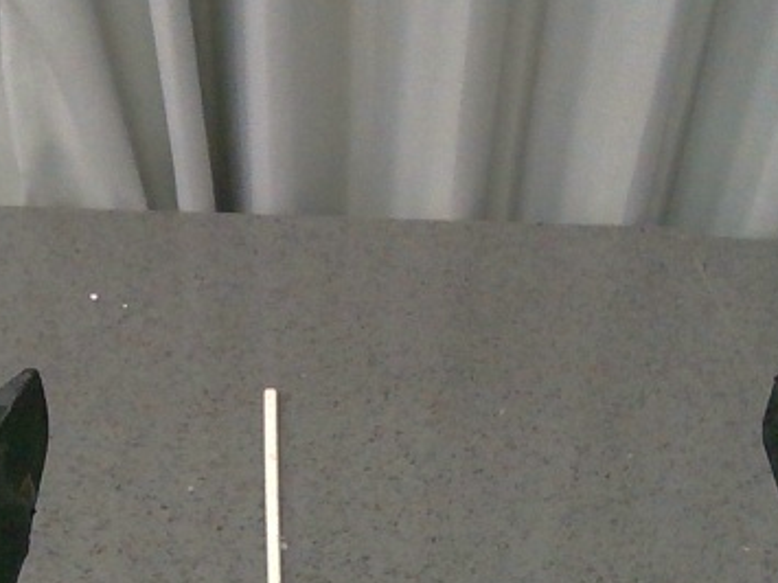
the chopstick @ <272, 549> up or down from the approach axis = down
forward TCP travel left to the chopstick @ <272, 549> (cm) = 19.7
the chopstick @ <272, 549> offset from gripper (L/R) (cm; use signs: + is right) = -2.9
